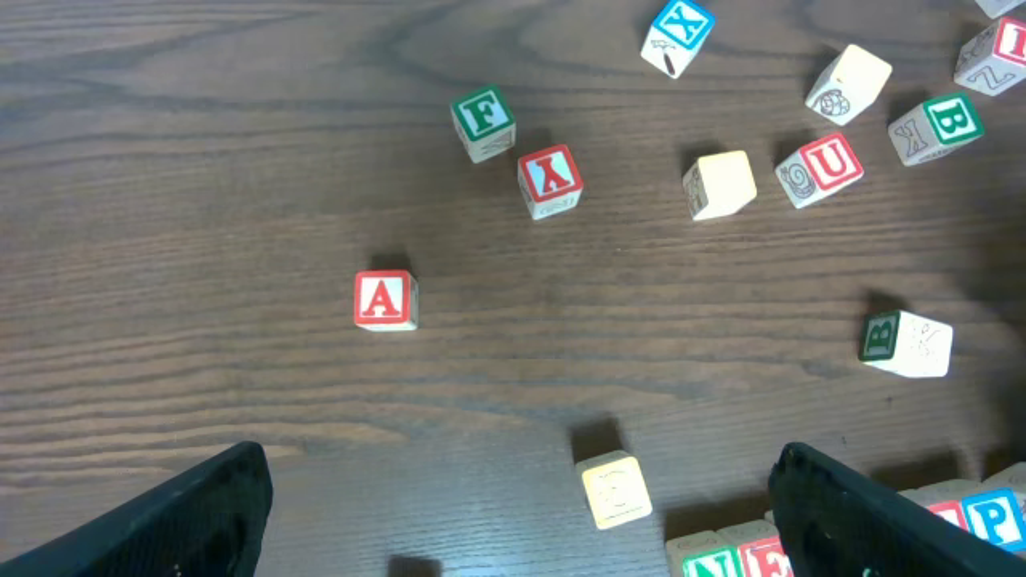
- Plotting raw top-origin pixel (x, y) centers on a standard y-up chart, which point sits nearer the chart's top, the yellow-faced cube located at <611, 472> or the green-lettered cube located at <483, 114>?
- the yellow-faced cube
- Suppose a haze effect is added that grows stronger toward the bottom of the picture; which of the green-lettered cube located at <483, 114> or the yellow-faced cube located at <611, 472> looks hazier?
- the yellow-faced cube
